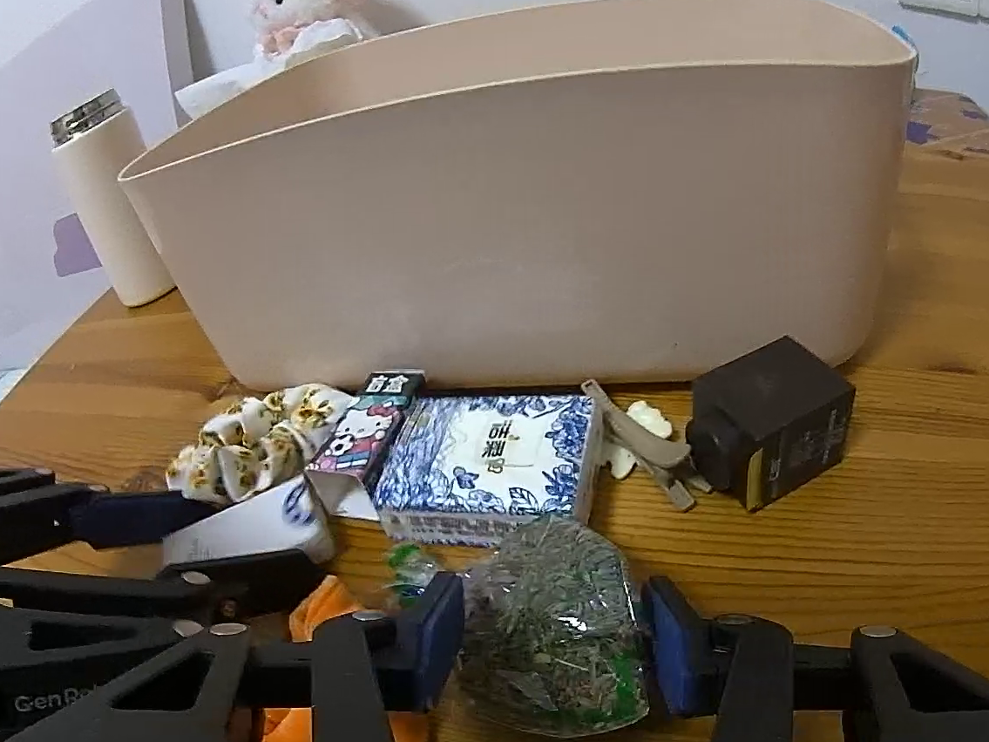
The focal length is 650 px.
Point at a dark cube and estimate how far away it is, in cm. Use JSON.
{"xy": [770, 416], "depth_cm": 17.4}
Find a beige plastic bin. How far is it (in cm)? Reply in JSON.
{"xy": [620, 188], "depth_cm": 17.1}
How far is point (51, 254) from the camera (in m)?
0.790
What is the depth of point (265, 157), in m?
0.172
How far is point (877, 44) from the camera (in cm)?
18.5
